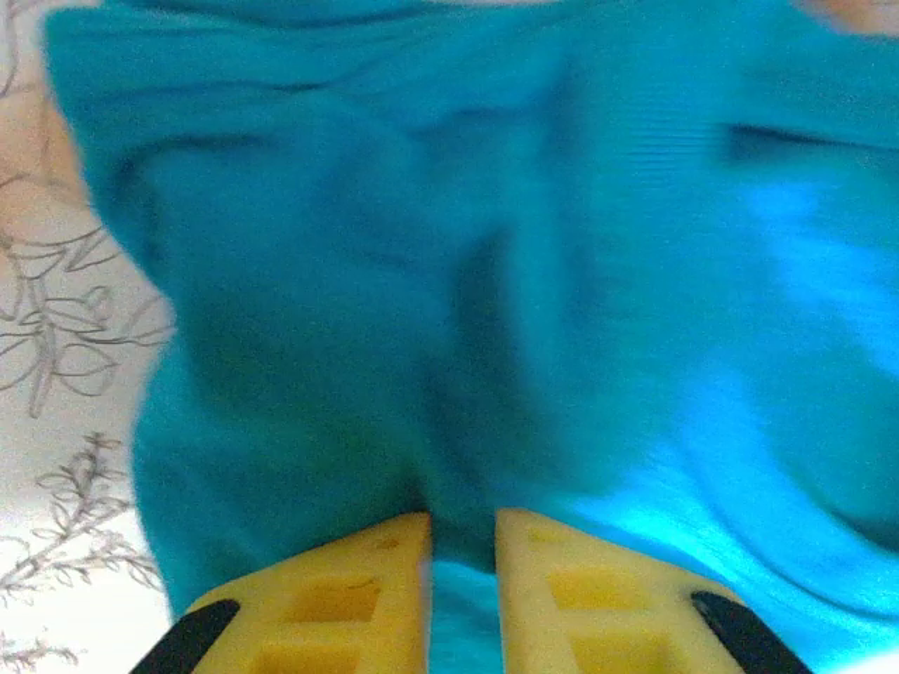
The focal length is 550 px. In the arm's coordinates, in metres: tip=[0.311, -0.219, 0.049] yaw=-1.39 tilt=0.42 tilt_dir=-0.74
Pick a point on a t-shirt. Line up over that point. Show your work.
T-shirt: pixel (556, 260)
Where the gripper would land: (461, 532)
Offset right in the image ~ 0.018 m
Offset up in the image ~ 0.047 m
Image right, in the arm's axes = (cos(yaw), sin(yaw)) = (cos(-1.39), sin(-1.39)) = (0.180, -0.984)
Image up, in the arm's axes = (-sin(yaw), cos(yaw)) = (0.984, 0.180)
Move = offset right * image right + offset up * image up = 0.018 * (0.180, -0.984) + 0.047 * (0.984, 0.180) = (0.049, -0.009) m
Goal = tip + move = (0.311, -0.219) + (0.049, -0.009) = (0.360, -0.228) m
Distance to move = sqrt(0.049**2 + (-0.009)**2) = 0.050 m
Lined up to begin with (within 0.02 m)? 0.050 >= 0.02, so no
